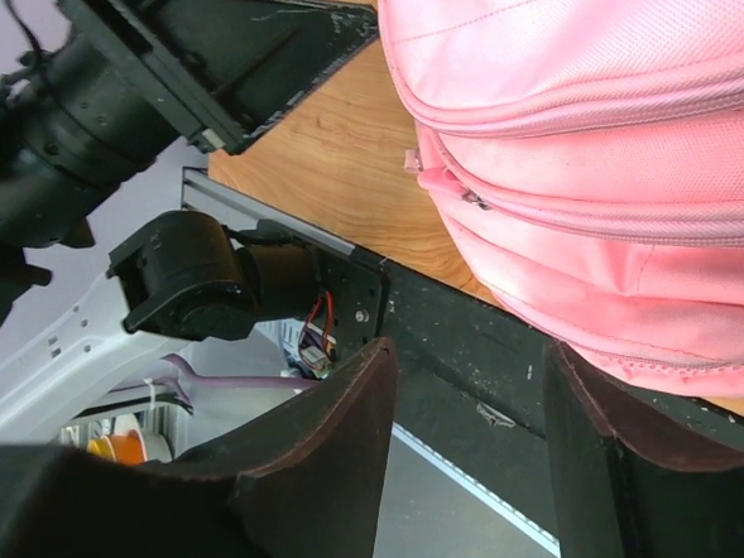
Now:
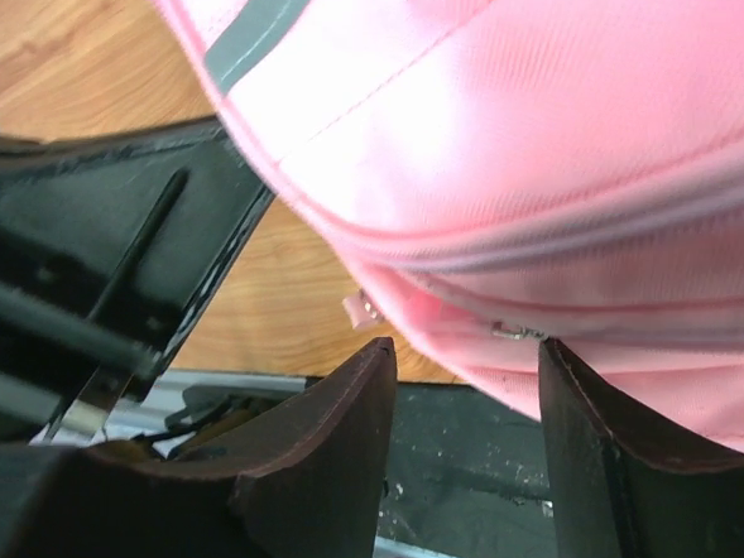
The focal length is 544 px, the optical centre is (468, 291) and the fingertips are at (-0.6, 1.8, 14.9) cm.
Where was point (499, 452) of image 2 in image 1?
[467, 354]
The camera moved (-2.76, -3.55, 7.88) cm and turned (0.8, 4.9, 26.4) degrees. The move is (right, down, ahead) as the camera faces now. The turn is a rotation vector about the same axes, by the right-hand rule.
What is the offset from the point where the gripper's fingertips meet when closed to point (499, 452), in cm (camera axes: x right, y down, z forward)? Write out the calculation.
Match in image 1: (467, 354)
Lens distortion: small
With the camera's turn undone = (467, 354) rotated by (-0.8, -4.9, -26.4) degrees = (452, 366)
Shift in y = 366 - 452 = -86 px
Pixels from centre = 366 - 291 = 75 px
Depth = (focal length × move down - pixels from centre × move ahead) / shift = (544 × (-3.55) - 75 × 7.88) / (-86) = (-1931.2 - 591) / (-86) = -2522.2 / (-86) = 29.3 cm
Right of the camera = (x - centre x) × depth / focal length = (499 - 468) × 29.3 / 544 = 1.7 cm
Down from the camera = (y - centre y) × depth / focal length = (452 - 291) × 29.3 / 544 = 8.7 cm
Offset = (right, down, depth) - fingertips = (1.7, 8.7, 29.3) - (-0.6, 1.8, 14.9) = (2.3, 6.9, 14.4) cm
Would the fingertips close on that exact spot? no
